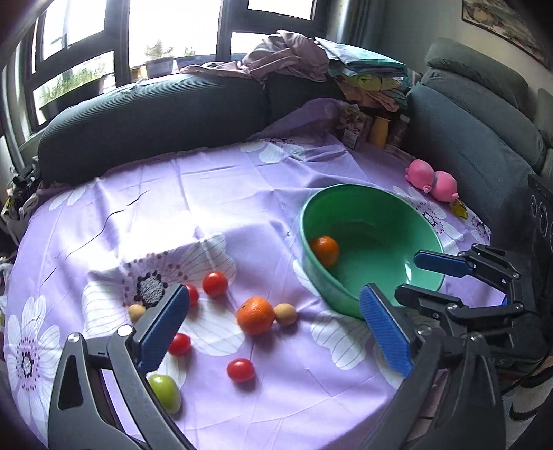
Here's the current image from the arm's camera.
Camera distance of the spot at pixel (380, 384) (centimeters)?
15.4 centimeters
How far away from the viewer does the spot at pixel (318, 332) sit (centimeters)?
20.9 centimeters
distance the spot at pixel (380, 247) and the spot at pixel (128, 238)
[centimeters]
40.4 centimeters
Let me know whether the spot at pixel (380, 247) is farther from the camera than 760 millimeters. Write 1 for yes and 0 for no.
0
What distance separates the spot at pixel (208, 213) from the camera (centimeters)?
33.0 centimeters
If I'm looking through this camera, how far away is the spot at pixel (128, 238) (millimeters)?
265 millimeters
